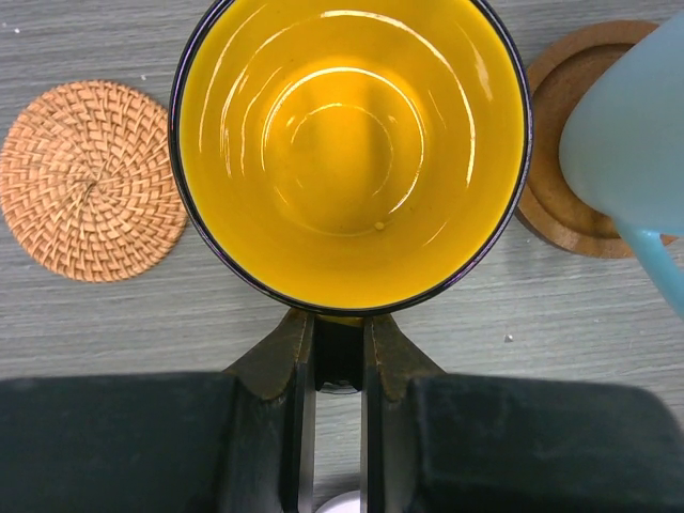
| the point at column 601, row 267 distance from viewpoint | 21 cm |
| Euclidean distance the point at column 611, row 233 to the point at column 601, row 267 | 2 cm |
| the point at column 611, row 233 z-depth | 20 cm |
